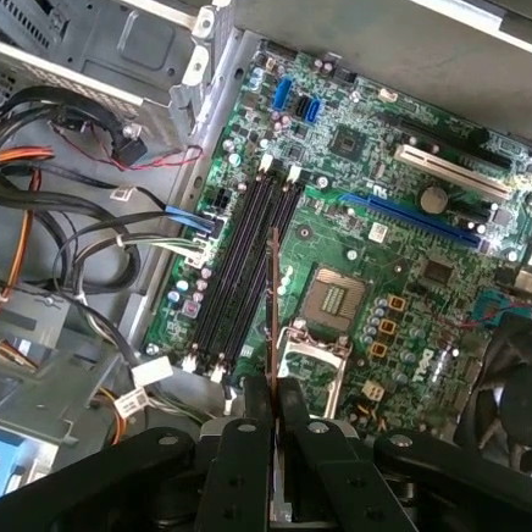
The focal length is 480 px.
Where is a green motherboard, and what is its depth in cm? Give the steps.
Pixel: (414, 205)
Endpoints: (203, 194), (498, 307)
Size in the image = sqrt((498 - 203)^2 + (307 - 194)^2) = 316 px
Physical size ≈ 23.4 cm
Depth = focal length * physical size / size in the image = 480 * 23.4 / 316 = 35.5 cm
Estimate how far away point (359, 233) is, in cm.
35.1
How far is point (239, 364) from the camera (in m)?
0.352
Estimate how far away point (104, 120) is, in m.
0.264
